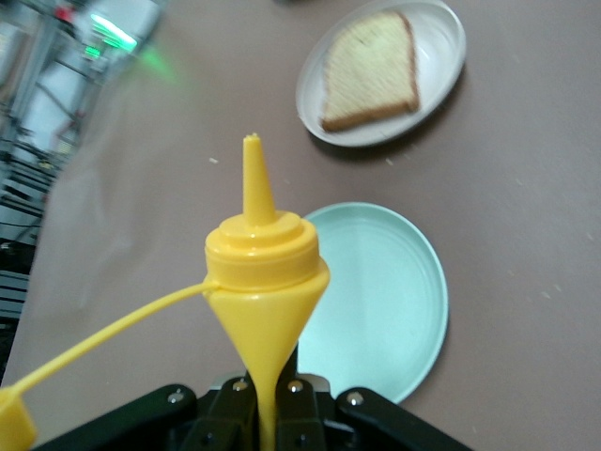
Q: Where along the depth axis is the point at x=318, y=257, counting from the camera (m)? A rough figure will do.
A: Somewhere near 0.12 m.
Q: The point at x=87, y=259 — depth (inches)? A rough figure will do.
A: Looks like 26 in.
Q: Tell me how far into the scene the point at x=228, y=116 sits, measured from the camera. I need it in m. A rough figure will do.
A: The depth is 0.58 m.
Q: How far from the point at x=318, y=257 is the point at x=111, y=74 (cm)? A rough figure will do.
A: Just about 100 cm.
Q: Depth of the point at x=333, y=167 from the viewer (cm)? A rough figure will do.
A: Roughly 43 cm.
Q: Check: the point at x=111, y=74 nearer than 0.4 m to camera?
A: No.
